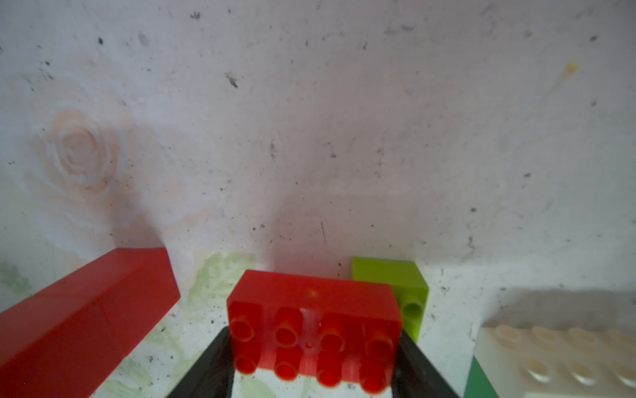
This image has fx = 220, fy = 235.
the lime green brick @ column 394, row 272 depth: 9.6 centimeters
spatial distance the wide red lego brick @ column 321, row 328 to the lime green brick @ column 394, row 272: 3.9 centimeters
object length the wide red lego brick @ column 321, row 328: 6.2 centimeters
